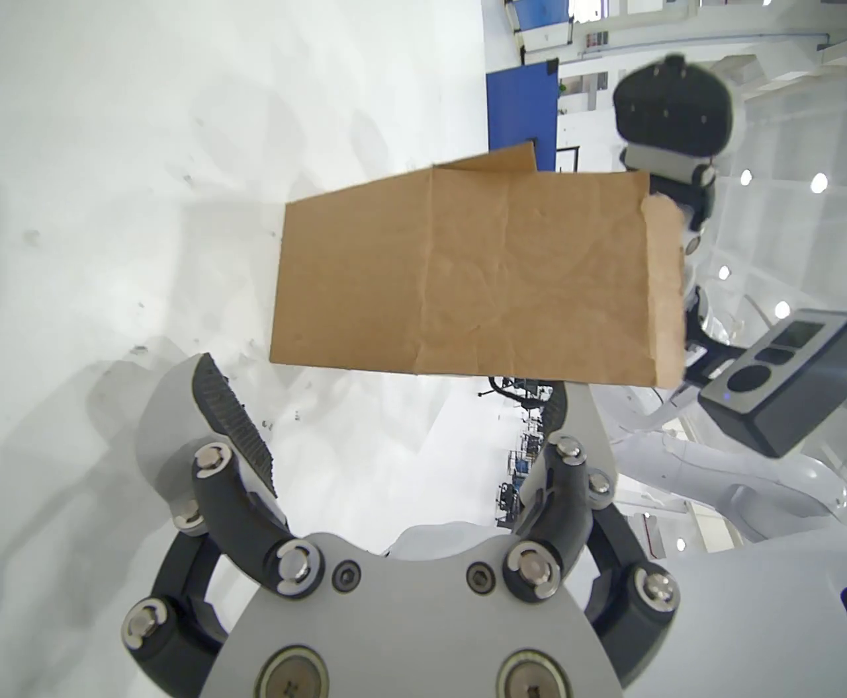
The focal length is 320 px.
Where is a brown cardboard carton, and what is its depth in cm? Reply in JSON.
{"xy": [486, 265], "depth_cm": 12.2}
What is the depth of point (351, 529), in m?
0.234
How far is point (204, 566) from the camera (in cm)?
7.5
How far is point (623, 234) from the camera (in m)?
0.114
